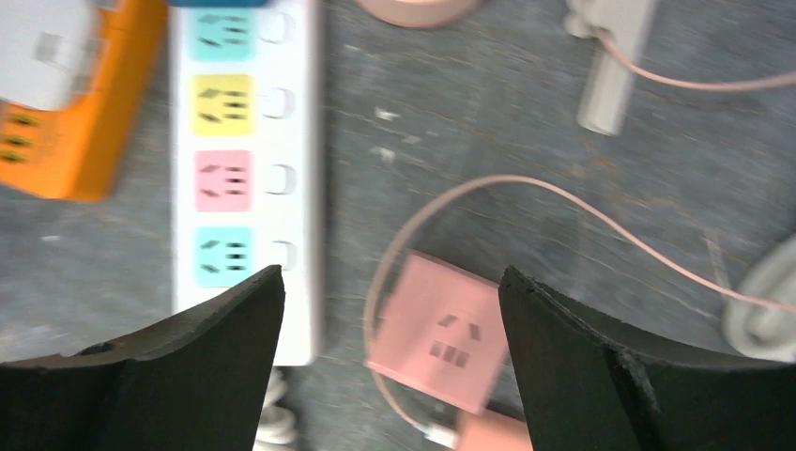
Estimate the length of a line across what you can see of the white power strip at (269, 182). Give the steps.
Physical size: about 8.2 cm
Endpoints: (173, 183), (322, 182)
Size in pixels = sqrt((322 - 173)^2 + (183 - 182)^2) = 149 px
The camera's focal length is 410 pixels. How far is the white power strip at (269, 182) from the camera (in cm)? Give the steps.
Depth = focal length * physical size / size in pixels = 410 * 8.2 / 149 = 22.6 cm
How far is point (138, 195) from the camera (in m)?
0.26
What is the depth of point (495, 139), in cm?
24.9
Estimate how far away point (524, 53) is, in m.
0.25
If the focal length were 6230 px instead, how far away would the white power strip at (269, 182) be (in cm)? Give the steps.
Depth = focal length * physical size / size in pixels = 6230 * 8.2 / 149 = 342.9 cm
